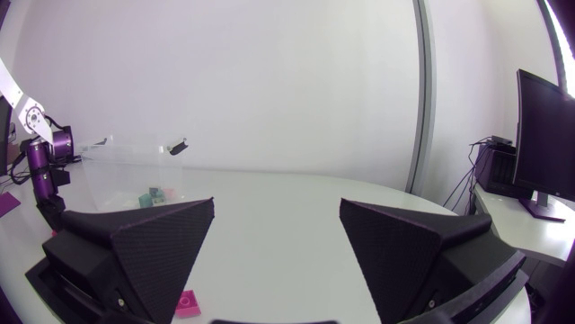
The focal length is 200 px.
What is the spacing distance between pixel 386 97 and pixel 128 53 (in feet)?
3.894

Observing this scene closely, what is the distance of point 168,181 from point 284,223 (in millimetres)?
280

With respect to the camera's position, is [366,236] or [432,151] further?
[432,151]

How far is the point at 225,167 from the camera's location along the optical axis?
0.806 metres

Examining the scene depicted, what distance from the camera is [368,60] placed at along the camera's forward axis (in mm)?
746

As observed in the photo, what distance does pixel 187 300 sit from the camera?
191 millimetres

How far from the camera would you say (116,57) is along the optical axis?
0.659 meters

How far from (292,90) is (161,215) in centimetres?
74.6

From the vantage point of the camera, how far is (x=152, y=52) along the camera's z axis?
2.225ft

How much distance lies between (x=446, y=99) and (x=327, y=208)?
937 millimetres

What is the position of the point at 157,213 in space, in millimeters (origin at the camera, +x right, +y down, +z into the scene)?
(-47, 24, 66)

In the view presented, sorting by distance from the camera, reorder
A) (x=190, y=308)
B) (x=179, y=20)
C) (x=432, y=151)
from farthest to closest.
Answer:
1. (x=432, y=151)
2. (x=179, y=20)
3. (x=190, y=308)

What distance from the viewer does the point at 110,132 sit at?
73.4cm

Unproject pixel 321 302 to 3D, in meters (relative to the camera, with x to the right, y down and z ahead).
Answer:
(0.059, 0.214, 0.228)

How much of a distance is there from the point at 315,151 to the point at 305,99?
0.211m

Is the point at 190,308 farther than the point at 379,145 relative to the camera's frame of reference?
No

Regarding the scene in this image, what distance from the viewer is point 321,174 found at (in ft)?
2.746

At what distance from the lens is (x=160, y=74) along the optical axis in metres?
0.704

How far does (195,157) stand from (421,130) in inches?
34.25

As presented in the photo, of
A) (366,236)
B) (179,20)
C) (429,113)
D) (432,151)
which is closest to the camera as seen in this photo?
(366,236)

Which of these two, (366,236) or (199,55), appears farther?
(199,55)

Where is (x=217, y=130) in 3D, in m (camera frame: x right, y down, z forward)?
(-0.240, -0.084, 0.772)

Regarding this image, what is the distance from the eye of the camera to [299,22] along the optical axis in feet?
2.290
